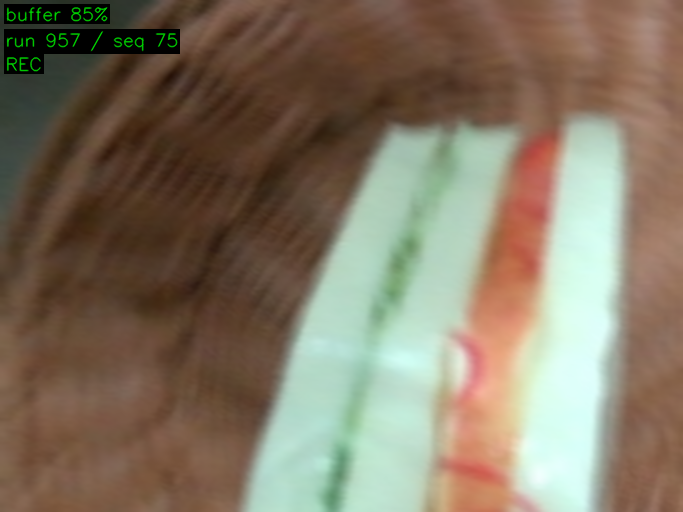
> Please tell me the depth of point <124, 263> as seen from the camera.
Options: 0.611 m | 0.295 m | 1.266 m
0.295 m
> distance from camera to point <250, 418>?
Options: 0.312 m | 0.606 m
0.312 m
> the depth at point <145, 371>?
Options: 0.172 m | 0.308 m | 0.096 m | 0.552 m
0.308 m
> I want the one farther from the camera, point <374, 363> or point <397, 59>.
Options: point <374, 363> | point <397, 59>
point <397, 59>
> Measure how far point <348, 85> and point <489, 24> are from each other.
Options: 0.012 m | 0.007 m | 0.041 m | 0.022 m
0.041 m
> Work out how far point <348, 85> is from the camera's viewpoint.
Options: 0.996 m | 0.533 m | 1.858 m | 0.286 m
0.286 m
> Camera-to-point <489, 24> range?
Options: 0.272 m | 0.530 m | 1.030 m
0.272 m
